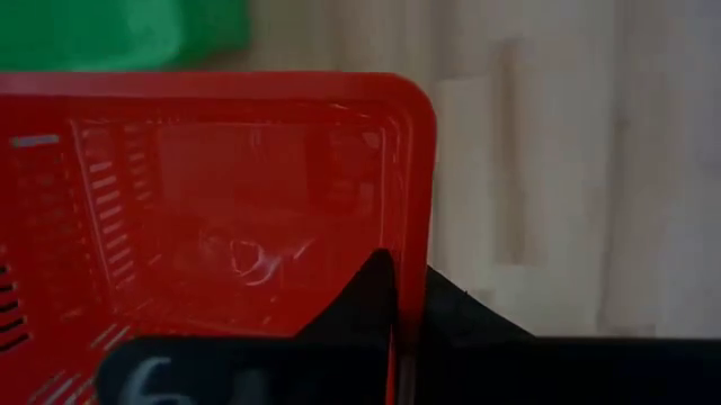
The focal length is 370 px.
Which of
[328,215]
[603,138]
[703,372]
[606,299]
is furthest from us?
[606,299]

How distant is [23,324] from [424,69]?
315 mm

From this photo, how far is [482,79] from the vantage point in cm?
30.7

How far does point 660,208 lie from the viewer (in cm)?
29.6

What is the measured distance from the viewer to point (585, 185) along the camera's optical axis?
30.7 centimetres

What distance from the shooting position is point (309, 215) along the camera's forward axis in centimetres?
17.9

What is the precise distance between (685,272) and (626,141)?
0.415 ft

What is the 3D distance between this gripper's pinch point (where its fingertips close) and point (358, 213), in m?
0.069

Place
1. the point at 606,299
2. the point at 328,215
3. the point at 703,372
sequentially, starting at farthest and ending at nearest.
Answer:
the point at 606,299, the point at 328,215, the point at 703,372

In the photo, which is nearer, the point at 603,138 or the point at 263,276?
the point at 263,276

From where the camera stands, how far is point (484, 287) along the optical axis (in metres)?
0.364

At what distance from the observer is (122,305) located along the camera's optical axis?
0.206 meters

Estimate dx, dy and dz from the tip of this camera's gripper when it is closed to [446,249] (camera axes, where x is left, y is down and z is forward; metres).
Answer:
(-0.073, 0.024, 0.254)

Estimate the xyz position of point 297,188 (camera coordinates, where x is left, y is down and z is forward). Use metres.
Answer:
(0.032, -0.009, 0.177)

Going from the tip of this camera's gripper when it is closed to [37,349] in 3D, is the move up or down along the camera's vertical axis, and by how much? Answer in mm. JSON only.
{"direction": "down", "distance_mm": 51}

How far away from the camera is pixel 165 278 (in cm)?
19.8

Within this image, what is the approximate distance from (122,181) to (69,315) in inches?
2.95

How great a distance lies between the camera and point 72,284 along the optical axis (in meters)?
0.189

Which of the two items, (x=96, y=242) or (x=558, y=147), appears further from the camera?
(x=558, y=147)

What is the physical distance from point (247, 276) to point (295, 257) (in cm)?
2.9

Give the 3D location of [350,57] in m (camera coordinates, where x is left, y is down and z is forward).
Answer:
(0.011, -0.137, 0.336)

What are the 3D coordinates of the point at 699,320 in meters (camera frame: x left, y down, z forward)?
(-0.292, 0.099, 0.314)

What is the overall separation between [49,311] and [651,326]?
0.447 meters

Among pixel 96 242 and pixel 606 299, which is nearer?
pixel 96 242

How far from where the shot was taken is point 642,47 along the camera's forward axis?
0.267 meters

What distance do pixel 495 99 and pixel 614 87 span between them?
0.088 metres

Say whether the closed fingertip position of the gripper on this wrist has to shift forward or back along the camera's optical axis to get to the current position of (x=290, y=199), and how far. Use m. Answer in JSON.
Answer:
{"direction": "forward", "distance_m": 0.069}
